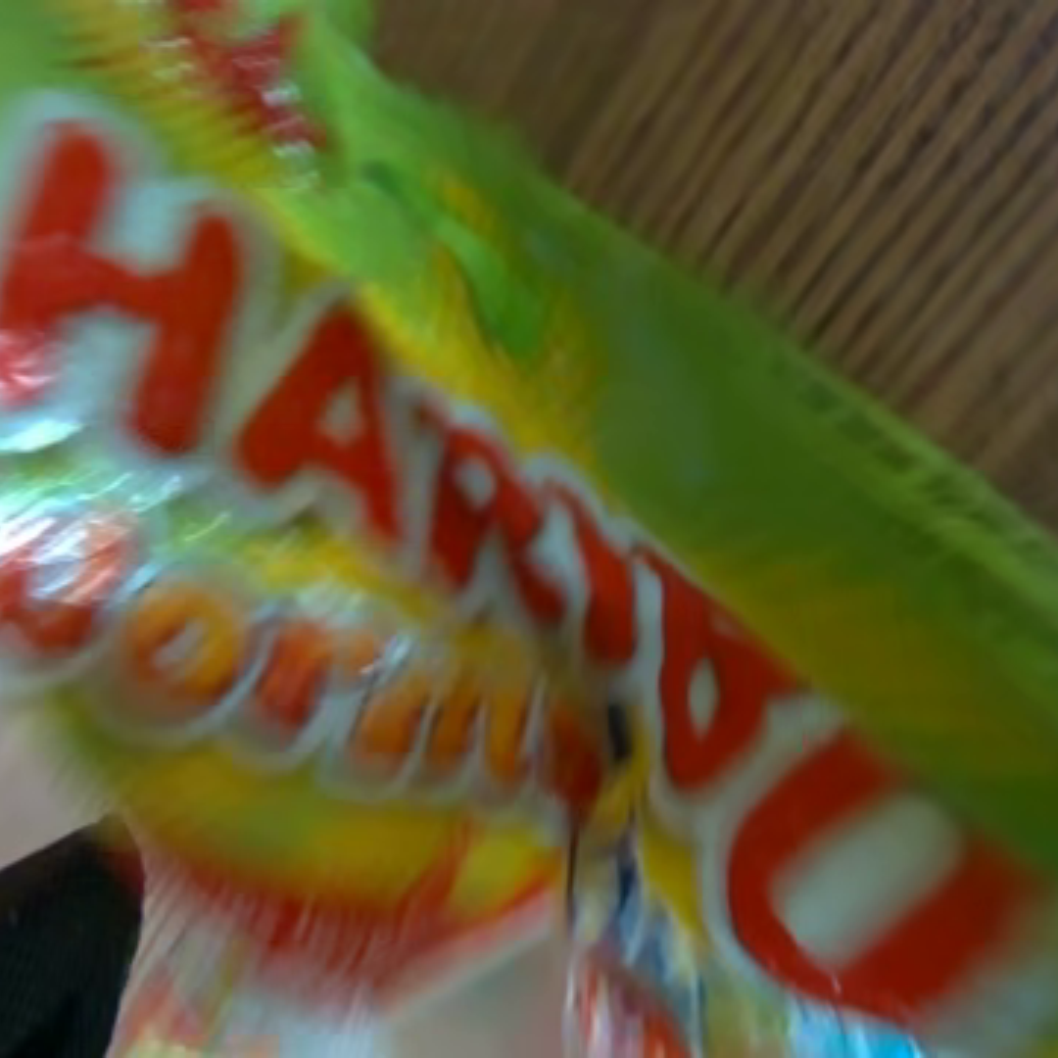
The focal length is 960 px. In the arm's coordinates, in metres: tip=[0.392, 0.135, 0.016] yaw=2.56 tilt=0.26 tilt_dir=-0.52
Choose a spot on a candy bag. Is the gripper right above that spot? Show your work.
Candy bag: at (404, 489)
Spot straight below the gripper: (641, 754)
Offset right in the picture ≈ -0.029 m
Offset up in the picture ≈ 0.029 m
Picture right, in the arm's axes = (cos(yaw), sin(yaw)) = (cos(2.56), sin(2.56)) = (-0.836, 0.549)
Picture up, in the arm's axes = (-sin(yaw), cos(yaw)) = (-0.549, -0.836)
Move = offset right × picture right + offset up × picture up = -0.029 × (-0.836, 0.549) + 0.029 × (-0.549, -0.836) = (0.008, -0.040) m
New position = tip + move = (0.392, 0.135) + (0.008, -0.040) = (0.400, 0.095) m
Distance to move = √(0.008² + (-0.040)²) = 0.041 m
Lined up (within 0.02 m)? 0.041 ≥ 0.02, so no
